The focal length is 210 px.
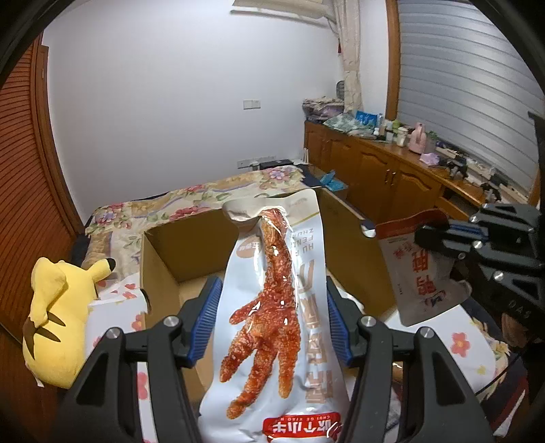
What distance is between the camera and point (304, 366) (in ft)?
0.284

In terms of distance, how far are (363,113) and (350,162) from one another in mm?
552

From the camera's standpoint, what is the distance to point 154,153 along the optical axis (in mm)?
1611

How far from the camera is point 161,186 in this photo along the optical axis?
1.819 meters

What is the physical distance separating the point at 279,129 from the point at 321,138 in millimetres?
441

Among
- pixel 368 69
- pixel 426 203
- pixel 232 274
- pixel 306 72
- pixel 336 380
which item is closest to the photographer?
pixel 336 380

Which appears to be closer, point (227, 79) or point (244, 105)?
point (227, 79)

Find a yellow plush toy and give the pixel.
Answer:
(57, 317)

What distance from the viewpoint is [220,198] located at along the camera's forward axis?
1162mm

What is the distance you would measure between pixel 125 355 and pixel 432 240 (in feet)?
0.613

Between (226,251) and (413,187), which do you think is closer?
(226,251)

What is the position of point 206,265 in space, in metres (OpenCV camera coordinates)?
(-0.112, 0.068, 0.347)

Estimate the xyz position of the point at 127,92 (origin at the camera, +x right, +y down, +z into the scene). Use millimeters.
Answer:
(-1197, -1116, 1174)

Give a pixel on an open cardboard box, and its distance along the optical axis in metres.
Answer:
(191, 252), 0.320 metres

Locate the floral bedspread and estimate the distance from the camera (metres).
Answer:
(191, 197), 1.155 metres

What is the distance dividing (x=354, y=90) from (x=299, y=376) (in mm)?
2161

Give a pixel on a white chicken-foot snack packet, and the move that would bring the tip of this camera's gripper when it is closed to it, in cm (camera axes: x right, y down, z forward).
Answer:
(268,306), offset (-0.1, 0.8, -2.5)

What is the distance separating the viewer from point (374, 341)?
0.212ft

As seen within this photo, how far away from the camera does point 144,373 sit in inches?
8.15

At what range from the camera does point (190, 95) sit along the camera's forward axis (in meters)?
1.459

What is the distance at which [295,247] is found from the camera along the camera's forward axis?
0.133 meters
